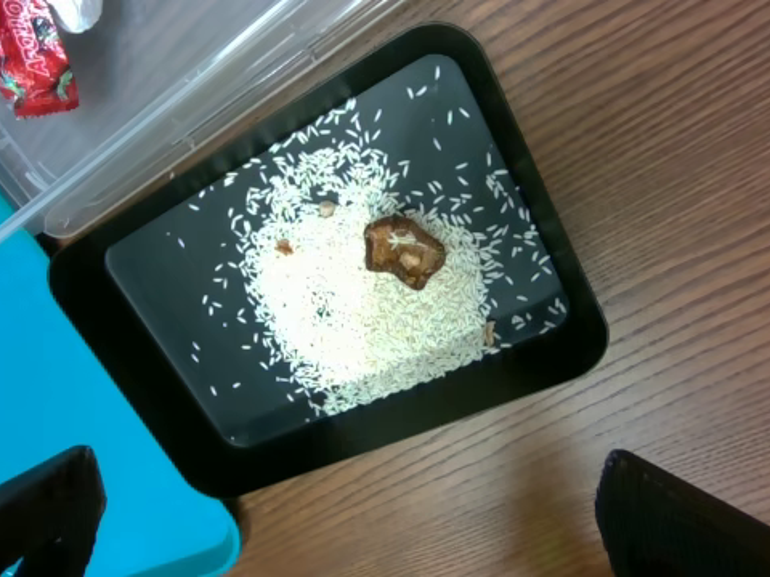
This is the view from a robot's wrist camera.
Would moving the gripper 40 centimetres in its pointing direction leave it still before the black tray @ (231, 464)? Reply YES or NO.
NO.
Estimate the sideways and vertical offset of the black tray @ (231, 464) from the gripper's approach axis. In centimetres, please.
Go 8.1 centimetres to the left and 19.0 centimetres down.
